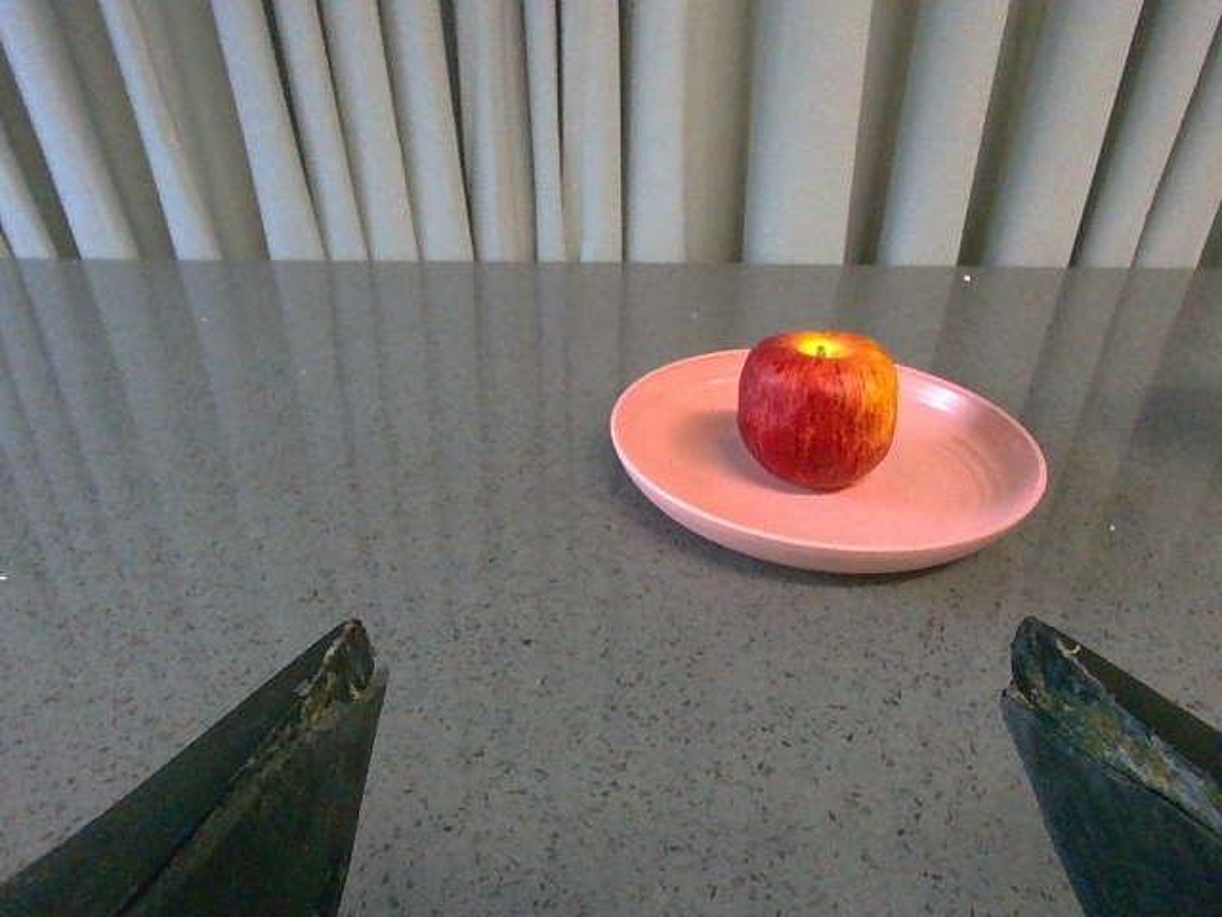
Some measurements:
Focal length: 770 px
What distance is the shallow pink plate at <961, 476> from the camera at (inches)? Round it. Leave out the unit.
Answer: 14
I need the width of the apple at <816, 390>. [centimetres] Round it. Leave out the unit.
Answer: 7
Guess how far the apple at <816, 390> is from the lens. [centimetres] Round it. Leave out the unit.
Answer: 31
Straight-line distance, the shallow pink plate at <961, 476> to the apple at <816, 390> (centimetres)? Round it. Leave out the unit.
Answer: 9
